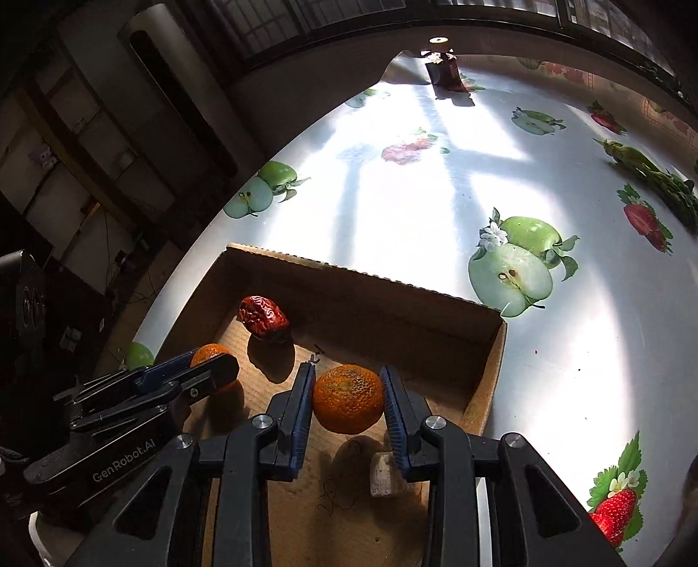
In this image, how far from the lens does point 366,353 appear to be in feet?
0.514

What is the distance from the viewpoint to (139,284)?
1.279 meters

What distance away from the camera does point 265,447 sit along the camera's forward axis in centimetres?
7.0

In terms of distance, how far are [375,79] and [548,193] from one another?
1.248 m

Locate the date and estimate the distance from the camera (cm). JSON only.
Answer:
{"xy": [263, 316], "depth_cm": 16.3}

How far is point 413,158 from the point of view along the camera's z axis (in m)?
0.241

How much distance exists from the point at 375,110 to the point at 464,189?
245 millimetres

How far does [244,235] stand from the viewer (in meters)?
0.256

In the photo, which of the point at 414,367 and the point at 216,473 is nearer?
the point at 216,473

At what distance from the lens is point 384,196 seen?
0.734 ft

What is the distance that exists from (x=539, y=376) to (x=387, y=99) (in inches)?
17.28

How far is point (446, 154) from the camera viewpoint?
0.230 metres

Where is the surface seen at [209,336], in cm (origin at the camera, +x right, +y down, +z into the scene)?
(-11.3, 3.0, 20.3)

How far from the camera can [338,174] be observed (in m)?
0.265

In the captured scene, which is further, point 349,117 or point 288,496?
point 349,117

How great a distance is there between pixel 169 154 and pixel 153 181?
212mm

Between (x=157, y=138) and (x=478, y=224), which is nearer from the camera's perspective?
(x=478, y=224)

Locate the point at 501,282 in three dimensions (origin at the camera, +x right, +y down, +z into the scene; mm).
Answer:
(101, -12, 151)
